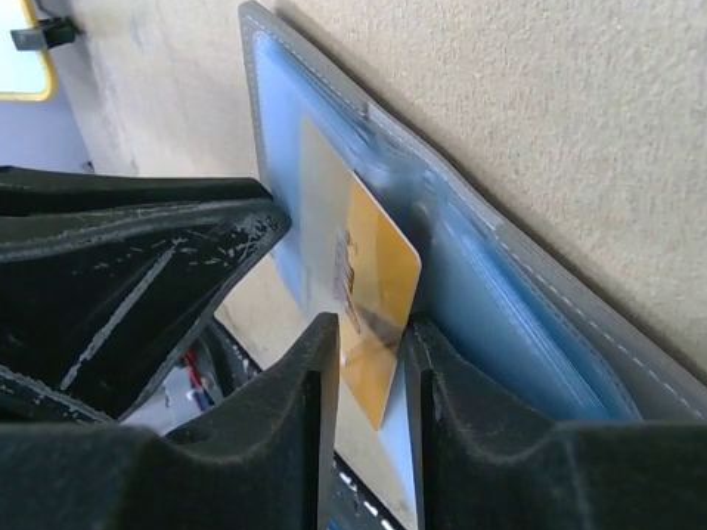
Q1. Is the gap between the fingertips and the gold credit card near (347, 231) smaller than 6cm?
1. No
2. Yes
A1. 2.

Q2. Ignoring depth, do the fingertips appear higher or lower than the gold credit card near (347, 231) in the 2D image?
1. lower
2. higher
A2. 1.

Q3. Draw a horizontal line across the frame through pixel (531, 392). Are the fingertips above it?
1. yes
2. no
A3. 1.

